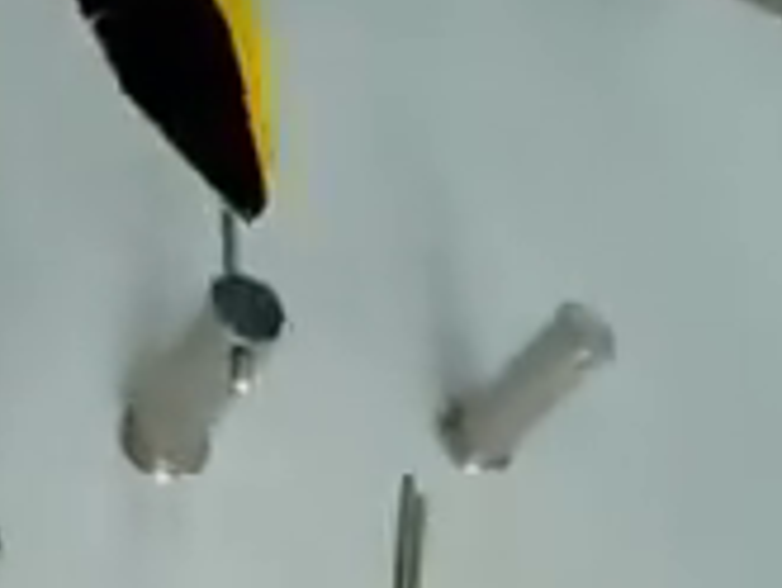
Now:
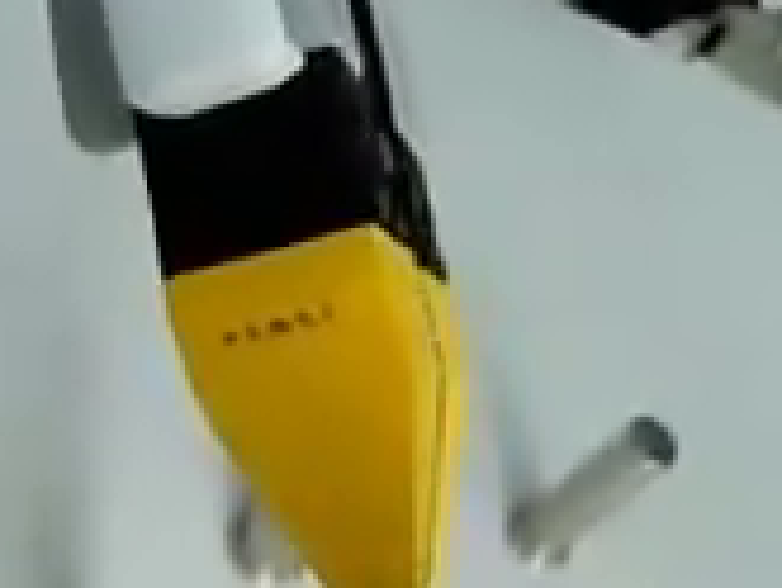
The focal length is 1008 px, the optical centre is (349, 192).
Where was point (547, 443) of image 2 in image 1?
[486, 339]
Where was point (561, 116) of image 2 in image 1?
[533, 22]
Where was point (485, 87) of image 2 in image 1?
out of view
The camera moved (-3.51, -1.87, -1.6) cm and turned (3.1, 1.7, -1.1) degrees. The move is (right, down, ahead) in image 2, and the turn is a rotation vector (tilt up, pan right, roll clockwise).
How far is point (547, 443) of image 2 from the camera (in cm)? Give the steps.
Same point in image 1: (486, 339)
Lens distortion: too large to triangulate
Depth ≈ 36.7 cm
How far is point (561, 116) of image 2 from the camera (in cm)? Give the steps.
Same point in image 1: (533, 22)
Lens distortion: small
Corrected for the turn = (533, 22) rotated by (-3.1, -1.7, 1.1) degrees = (504, 82)
Shift in x = 504 − 561 = -57 px
Pixels from centre = 504 − 349 = 155 px
Depth = (focal length × move right − pixels from centre × move ahead) ÷ shift = (1008 × (-3.51) − 155 × (-1.6)) ÷ (-57) = (-3538.08 − (-248)) ÷ (-57) = -3290.08 ÷ (-57) = 57.7 cm
